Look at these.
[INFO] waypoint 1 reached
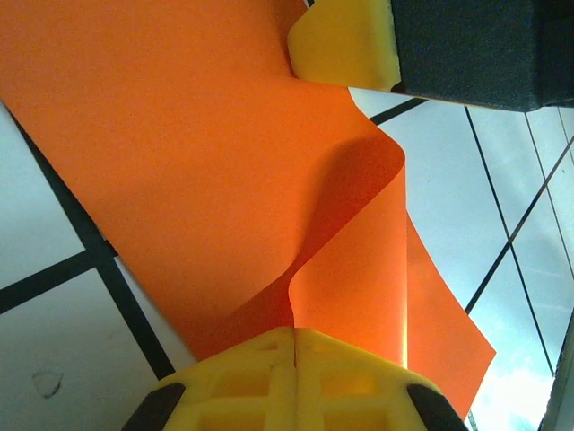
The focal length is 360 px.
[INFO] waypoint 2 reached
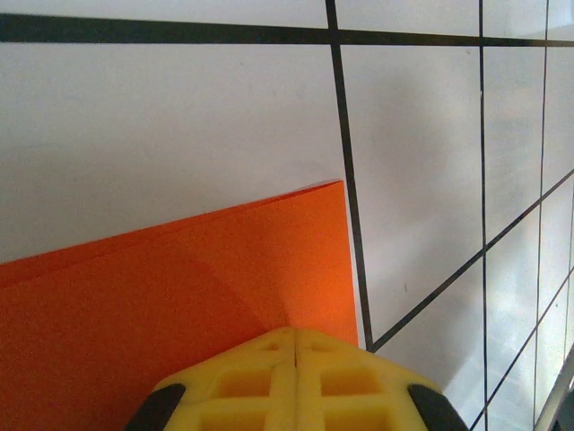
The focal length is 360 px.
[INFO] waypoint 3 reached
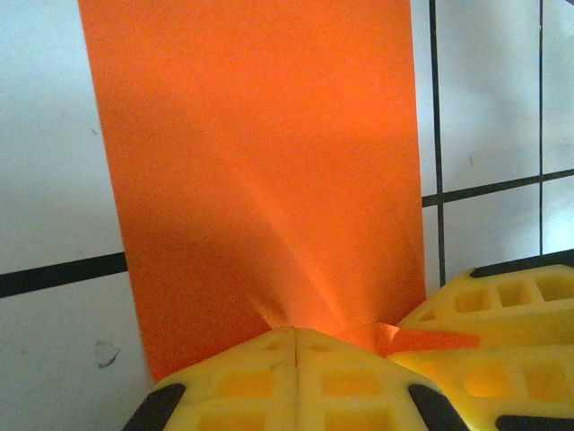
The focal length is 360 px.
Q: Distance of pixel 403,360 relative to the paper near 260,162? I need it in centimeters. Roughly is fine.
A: ~7 cm
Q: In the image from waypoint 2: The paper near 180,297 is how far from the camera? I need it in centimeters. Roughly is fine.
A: Roughly 7 cm from the viewpoint.
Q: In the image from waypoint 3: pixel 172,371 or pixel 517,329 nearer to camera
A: Pixel 172,371 is nearer.
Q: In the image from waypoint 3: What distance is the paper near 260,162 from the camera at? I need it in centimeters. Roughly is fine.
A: Close to 9 cm.
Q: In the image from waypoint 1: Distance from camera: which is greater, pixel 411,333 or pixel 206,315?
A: Pixel 411,333 is more distant.
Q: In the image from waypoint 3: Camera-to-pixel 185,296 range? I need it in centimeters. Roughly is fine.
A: It's roughly 8 cm from the lens.
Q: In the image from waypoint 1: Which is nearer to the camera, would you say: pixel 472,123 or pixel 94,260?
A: Looks like pixel 94,260.
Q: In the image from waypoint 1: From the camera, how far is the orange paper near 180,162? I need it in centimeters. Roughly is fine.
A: Around 9 cm.
